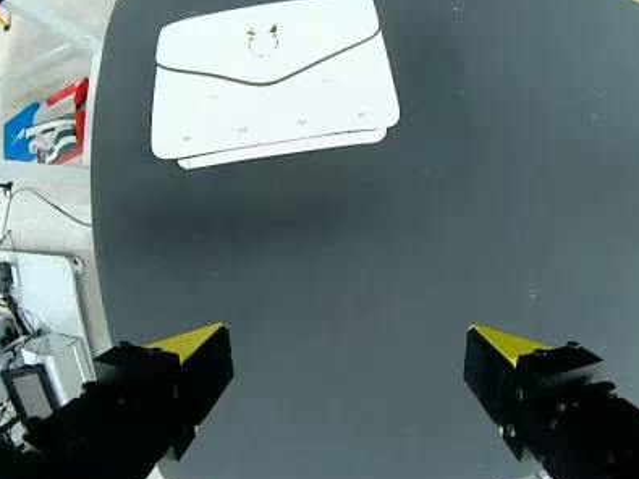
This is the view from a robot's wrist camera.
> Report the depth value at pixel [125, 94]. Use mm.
324 mm
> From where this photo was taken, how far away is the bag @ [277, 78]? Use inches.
9.8 in
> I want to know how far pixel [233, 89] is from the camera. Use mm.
249 mm
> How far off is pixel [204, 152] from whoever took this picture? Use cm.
25.1 cm
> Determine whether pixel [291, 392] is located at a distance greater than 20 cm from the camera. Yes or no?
yes
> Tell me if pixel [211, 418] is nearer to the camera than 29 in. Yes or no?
yes
